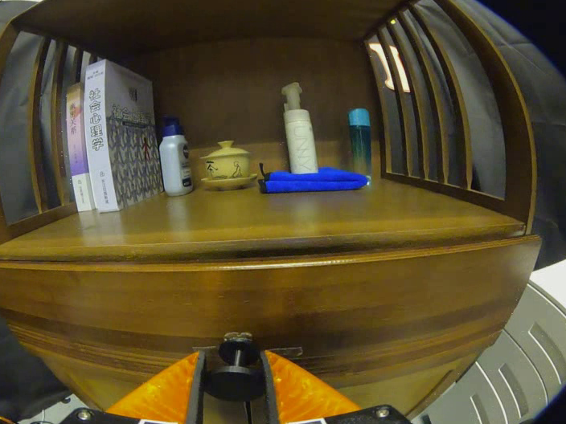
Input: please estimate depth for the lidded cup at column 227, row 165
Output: It's roughly 36.0 cm from the lens.
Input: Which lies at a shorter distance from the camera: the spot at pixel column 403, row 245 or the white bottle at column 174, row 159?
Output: That would be the spot at pixel column 403, row 245.
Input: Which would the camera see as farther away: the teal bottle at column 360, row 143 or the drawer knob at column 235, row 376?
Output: The teal bottle is the more distant one.
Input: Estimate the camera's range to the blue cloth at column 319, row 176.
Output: Maybe 35.0 cm.
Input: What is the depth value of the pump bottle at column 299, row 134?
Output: It's roughly 39.9 cm from the lens.
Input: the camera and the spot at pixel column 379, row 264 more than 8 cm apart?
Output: yes
